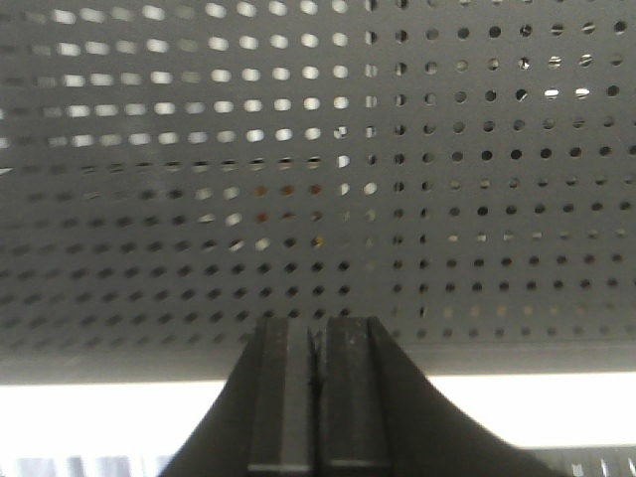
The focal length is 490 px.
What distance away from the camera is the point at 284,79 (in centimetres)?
26.9

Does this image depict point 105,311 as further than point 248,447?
Yes

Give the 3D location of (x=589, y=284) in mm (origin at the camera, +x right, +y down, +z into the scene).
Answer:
(167, 38, 305)

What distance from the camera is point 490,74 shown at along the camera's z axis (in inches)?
10.52

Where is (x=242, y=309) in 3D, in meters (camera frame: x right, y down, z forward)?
(-0.047, 0.055, 0.311)

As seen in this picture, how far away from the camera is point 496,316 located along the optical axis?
0.311 meters

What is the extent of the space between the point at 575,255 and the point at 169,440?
272 millimetres

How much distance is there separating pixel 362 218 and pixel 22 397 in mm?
248

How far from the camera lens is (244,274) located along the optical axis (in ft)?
0.994

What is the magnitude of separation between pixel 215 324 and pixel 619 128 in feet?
0.864

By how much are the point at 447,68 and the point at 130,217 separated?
0.199 m

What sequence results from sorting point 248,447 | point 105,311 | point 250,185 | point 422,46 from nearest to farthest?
point 248,447 → point 422,46 → point 250,185 → point 105,311

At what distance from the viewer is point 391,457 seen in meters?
0.067

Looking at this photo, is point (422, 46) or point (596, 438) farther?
point (596, 438)

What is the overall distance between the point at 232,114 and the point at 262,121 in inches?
0.69

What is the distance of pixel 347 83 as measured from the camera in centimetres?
26.9

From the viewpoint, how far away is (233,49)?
265 mm

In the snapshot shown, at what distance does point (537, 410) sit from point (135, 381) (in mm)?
254

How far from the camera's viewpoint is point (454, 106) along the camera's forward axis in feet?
0.893

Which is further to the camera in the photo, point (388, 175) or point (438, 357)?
point (438, 357)

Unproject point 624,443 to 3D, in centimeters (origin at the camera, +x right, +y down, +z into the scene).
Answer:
(18.2, 13.1, 29.3)

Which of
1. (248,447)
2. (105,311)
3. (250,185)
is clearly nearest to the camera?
(248,447)

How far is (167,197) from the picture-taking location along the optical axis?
0.948ft
